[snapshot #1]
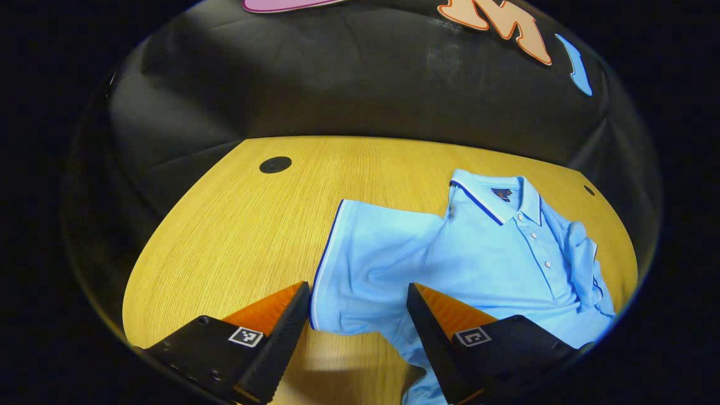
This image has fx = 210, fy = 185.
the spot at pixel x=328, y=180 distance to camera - 261 mm
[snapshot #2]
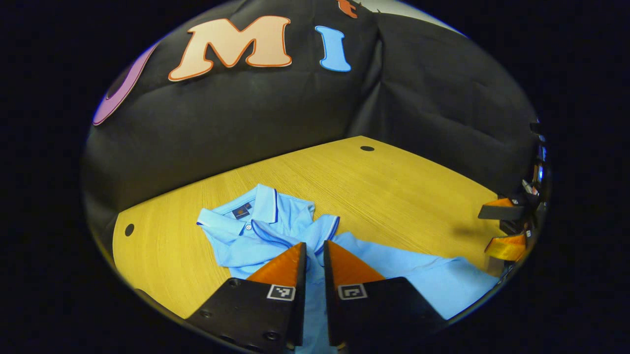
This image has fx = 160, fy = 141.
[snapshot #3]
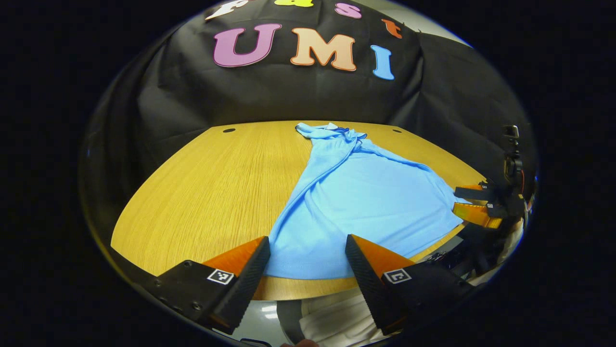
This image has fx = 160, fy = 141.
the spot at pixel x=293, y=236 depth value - 167 mm
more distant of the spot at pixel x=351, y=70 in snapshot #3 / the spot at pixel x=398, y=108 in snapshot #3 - the spot at pixel x=398, y=108 in snapshot #3
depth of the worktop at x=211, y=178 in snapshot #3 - 259 mm
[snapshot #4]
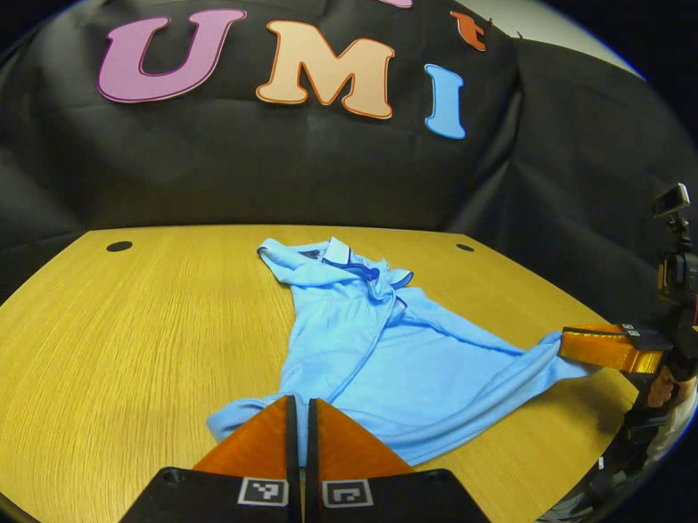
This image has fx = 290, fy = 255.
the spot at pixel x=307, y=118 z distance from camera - 558 mm
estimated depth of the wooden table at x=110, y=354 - 185 mm
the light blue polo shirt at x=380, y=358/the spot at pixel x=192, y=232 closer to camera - the light blue polo shirt at x=380, y=358
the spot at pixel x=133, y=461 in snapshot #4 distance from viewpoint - 101 mm
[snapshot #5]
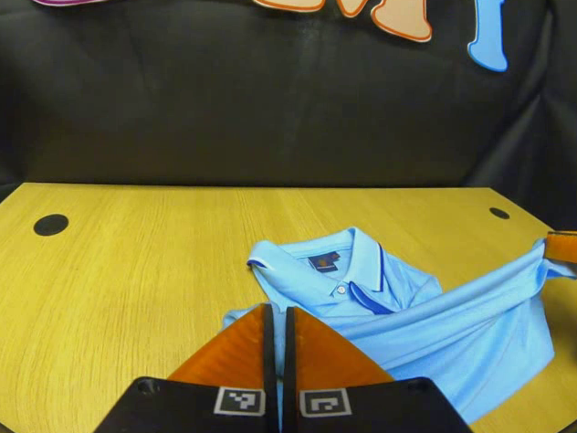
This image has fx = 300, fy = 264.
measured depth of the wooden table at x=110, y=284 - 246 mm
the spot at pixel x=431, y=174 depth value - 566 mm
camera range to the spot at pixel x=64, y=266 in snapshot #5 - 248 mm
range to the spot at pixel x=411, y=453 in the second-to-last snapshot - 156 mm
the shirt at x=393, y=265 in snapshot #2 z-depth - 163 mm
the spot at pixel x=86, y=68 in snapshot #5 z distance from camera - 286 mm
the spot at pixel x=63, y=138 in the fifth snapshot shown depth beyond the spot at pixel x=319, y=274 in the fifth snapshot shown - 49 mm
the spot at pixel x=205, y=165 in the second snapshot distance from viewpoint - 351 mm
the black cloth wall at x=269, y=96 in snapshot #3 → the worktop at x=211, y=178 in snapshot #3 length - 538 mm
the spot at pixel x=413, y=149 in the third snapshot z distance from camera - 454 mm
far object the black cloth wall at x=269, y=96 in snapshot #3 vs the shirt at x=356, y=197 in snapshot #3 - the black cloth wall
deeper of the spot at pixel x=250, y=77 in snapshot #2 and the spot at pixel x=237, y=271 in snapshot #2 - the spot at pixel x=250, y=77 in snapshot #2
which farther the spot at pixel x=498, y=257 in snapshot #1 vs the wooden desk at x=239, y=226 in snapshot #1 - the wooden desk at x=239, y=226 in snapshot #1
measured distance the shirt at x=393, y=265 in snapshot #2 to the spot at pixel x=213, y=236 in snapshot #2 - 273 mm
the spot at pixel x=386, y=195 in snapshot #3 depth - 236 mm
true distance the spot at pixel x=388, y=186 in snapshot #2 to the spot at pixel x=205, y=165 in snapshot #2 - 468 mm
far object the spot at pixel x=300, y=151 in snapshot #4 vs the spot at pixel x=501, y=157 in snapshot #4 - the spot at pixel x=501, y=157 in snapshot #4
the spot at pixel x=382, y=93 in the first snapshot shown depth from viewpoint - 310 mm
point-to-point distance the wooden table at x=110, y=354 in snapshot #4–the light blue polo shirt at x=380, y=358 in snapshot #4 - 266 mm
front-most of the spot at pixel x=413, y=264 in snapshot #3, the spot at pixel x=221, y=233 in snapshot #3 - the spot at pixel x=413, y=264 in snapshot #3
